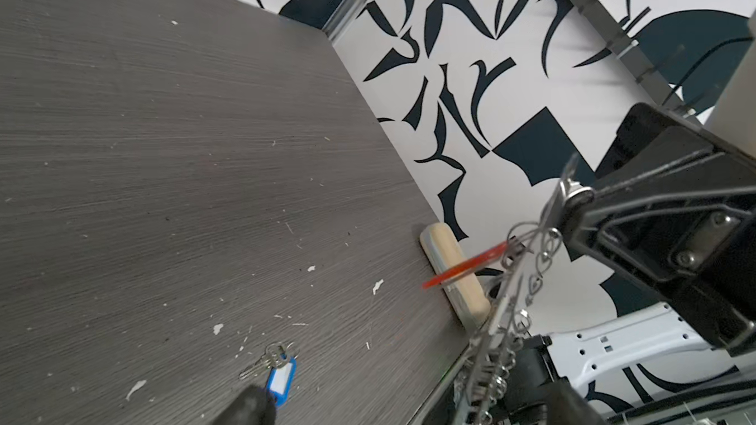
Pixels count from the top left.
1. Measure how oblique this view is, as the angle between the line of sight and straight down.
~57 deg
